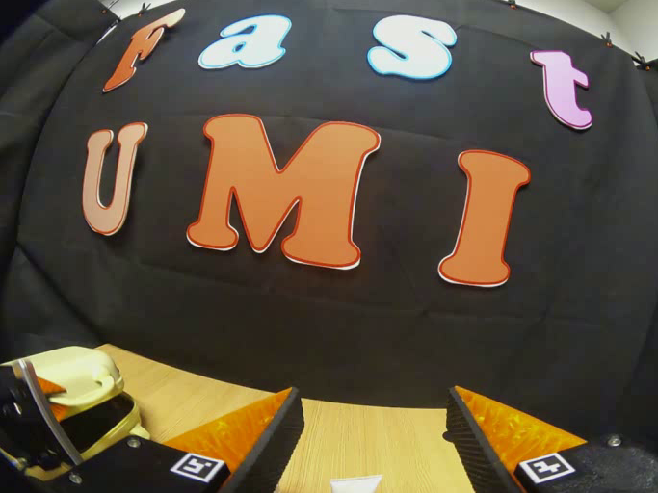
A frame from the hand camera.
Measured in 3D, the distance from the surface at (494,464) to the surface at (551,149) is 28 in.
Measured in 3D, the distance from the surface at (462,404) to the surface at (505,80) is 29 in.
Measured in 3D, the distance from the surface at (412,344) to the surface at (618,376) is 28 in.
